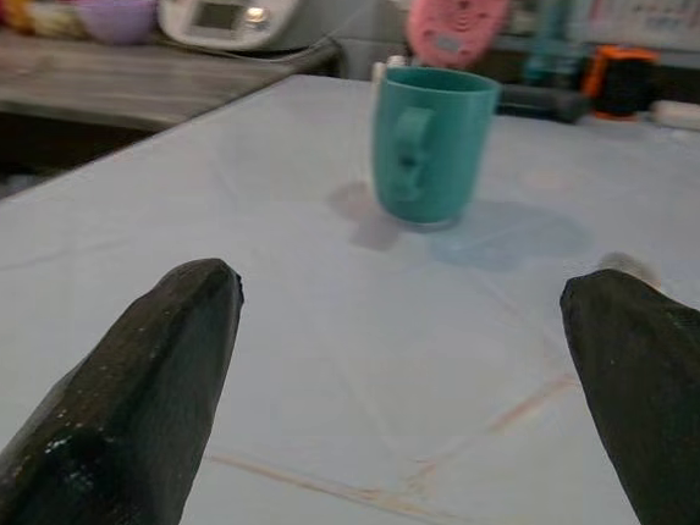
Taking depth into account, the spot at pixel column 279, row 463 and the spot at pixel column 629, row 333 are 14 cm apart.
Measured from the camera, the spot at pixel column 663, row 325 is 7 cm away.
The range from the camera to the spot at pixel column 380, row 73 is 32 cm.
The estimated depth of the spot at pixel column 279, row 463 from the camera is 18 cm.
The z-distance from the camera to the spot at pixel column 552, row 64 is 70 cm.
